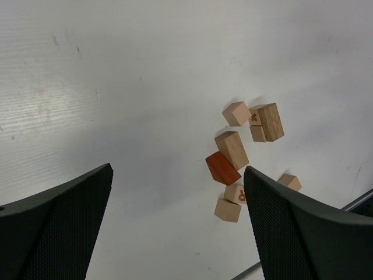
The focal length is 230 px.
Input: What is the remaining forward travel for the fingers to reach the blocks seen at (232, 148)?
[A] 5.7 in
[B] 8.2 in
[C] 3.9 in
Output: A
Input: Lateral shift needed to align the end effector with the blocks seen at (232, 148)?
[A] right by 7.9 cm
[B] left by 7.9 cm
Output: A
